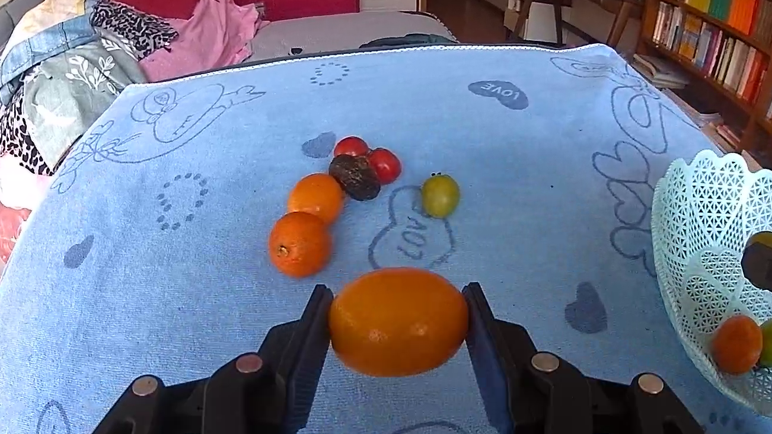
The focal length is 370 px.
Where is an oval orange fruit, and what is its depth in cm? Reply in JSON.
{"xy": [392, 321], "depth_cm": 9.7}
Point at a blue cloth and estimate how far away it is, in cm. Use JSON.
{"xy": [142, 267], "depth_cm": 21.1}
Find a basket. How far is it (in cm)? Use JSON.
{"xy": [708, 206], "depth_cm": 21.8}
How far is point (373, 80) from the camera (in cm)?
42.0
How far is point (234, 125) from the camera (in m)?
0.336
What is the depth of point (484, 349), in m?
0.089
